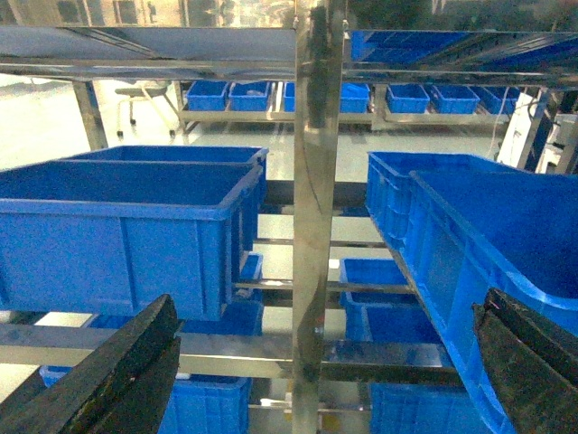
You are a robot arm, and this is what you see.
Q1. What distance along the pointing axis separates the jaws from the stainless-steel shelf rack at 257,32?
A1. 257 millimetres.

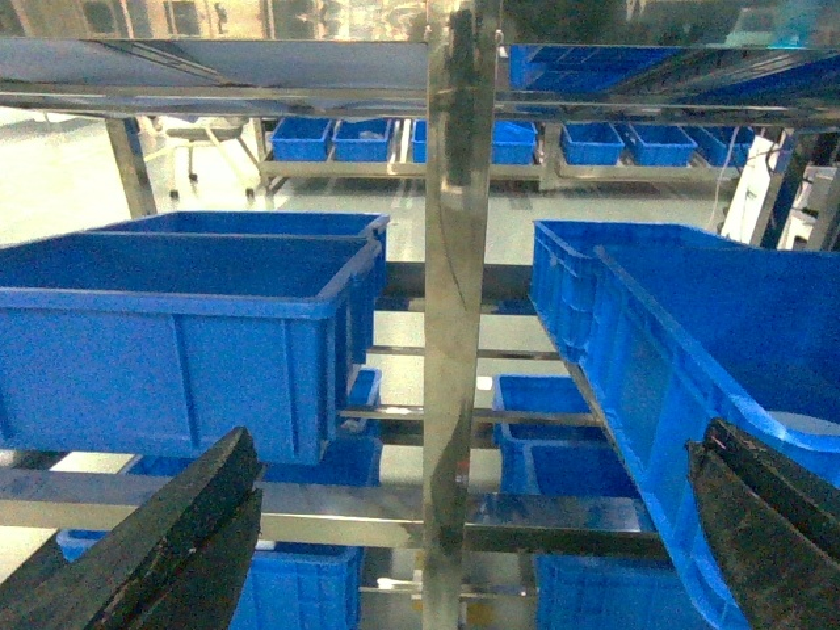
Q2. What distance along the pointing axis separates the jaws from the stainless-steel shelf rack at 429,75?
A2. 237 millimetres.

